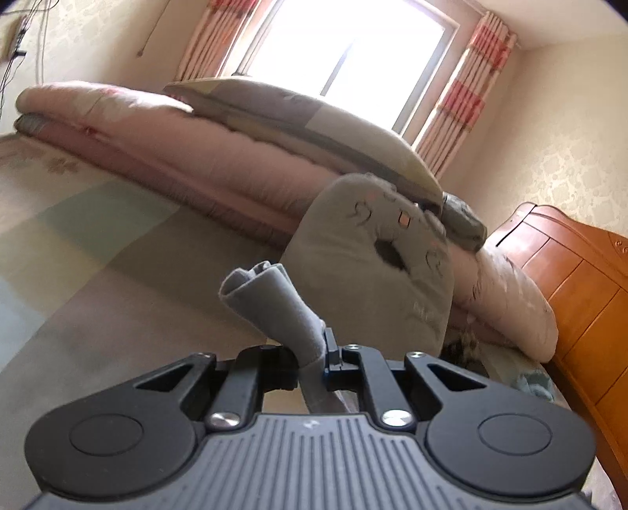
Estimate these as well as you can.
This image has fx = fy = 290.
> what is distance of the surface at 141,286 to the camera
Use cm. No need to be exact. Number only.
32
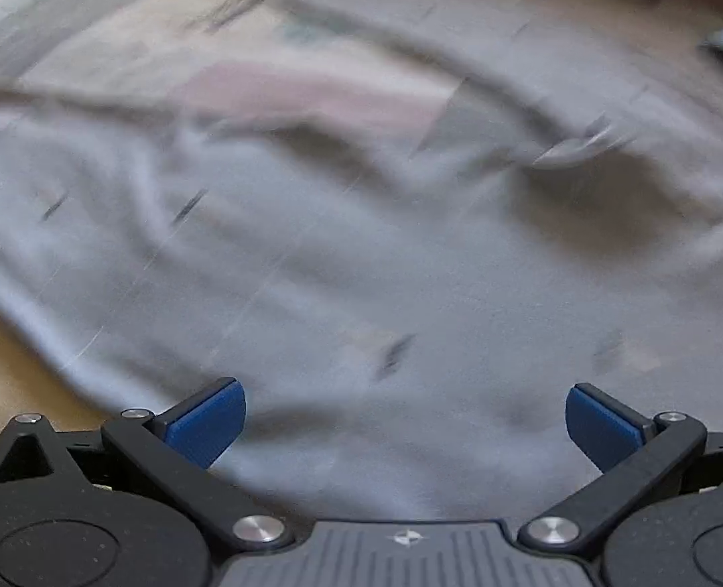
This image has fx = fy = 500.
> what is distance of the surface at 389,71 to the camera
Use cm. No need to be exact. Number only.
32
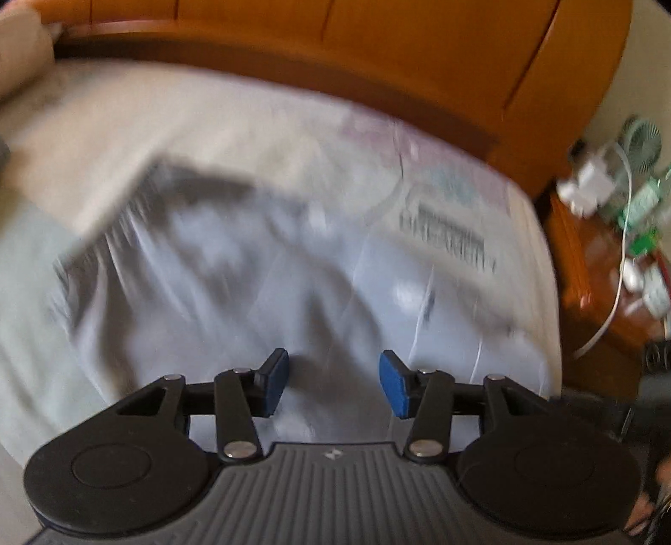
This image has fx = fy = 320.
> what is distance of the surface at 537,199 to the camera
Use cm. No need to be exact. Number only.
43
